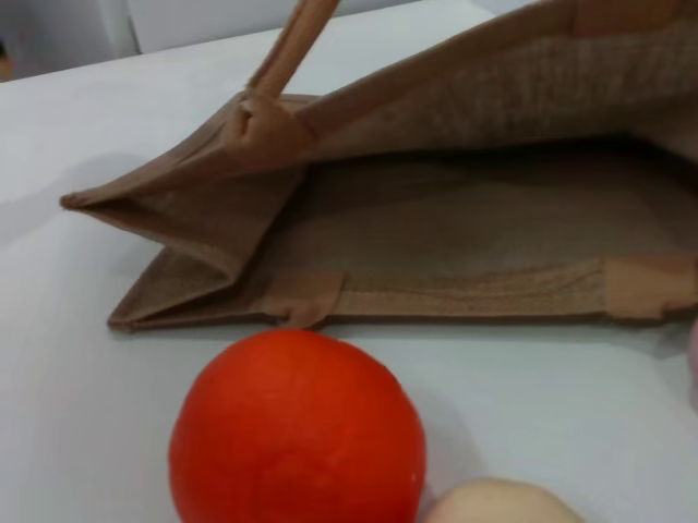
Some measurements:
viewer distance to the surface at x=122, y=378: 300 millimeters
viewer distance to the surface at x=421, y=360: 296 millimeters
viewer distance to the surface at x=112, y=378: 300 millimeters
viewer distance to the surface at x=28, y=344: 326 millimeters
viewer distance to the surface at x=4, y=450: 271 millimeters
viewer distance to the surface at x=160, y=16: 761 millimeters
